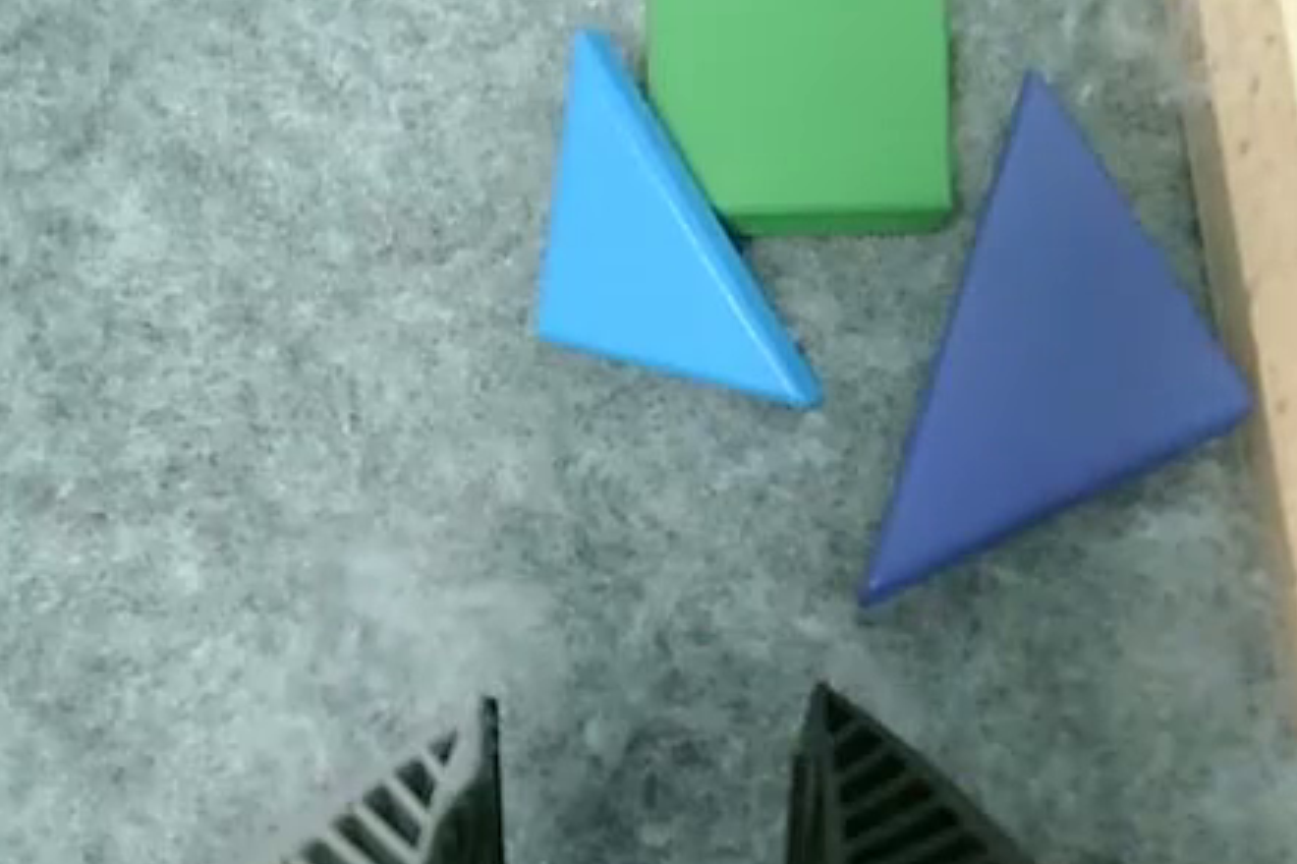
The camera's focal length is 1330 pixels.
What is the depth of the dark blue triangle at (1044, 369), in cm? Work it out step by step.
True span: about 3.3 cm
Endpoints: (943, 336), (1232, 430)
Apparent span = sqrt((1232 - 943)^2 + (430 - 336)^2) = 304 px
Distance = focal length * true span / apparent span = 1330 * 3.3 / 304 = 14.4 cm
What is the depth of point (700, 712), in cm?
15.0
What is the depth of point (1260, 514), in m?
0.15
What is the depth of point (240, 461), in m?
0.16
